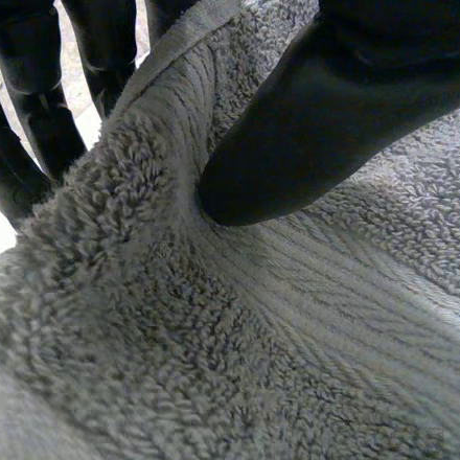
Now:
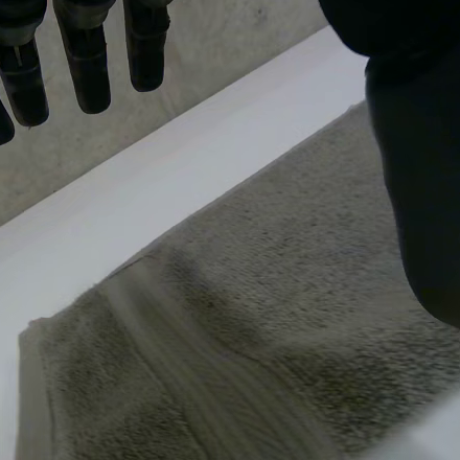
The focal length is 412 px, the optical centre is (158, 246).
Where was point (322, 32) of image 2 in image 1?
out of view
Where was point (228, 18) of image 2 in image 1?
out of view
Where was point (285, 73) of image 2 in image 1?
out of view
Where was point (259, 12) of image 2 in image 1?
out of view
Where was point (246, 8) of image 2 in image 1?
out of view
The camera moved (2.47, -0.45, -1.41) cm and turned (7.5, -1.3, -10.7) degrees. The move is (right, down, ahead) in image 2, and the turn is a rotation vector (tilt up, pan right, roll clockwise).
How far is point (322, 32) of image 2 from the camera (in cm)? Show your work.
Match in image 1: out of view, so can't triangulate
Depth by eye ≈ 70.2 cm
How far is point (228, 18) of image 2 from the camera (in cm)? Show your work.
Match in image 1: out of view, so can't triangulate
Depth by eye ≈ 65.6 cm
